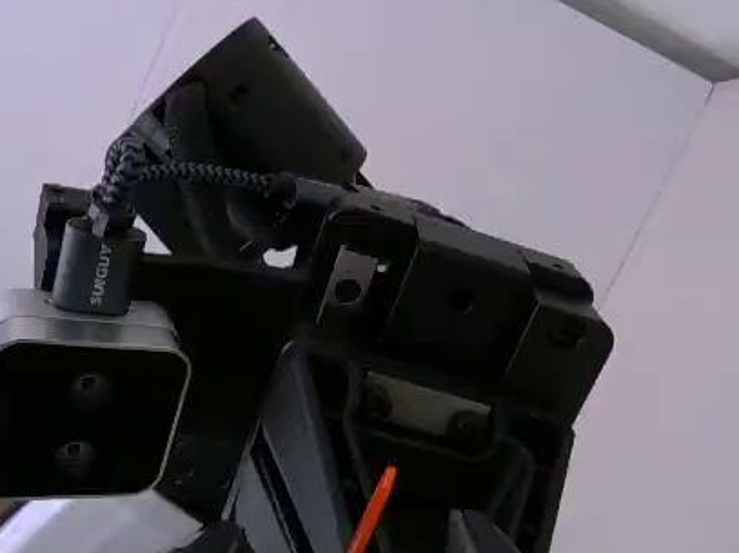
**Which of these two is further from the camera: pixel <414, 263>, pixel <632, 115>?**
Pixel <632, 115> sits farther back.

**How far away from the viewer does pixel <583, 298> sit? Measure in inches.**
The depth is 6.5 inches.

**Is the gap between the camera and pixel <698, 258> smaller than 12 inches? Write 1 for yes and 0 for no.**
0

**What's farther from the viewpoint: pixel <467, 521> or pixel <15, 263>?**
Pixel <15, 263> is farther.

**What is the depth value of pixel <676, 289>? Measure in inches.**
29.6 inches.

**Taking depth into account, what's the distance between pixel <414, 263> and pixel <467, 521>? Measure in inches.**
3.0 inches or so.

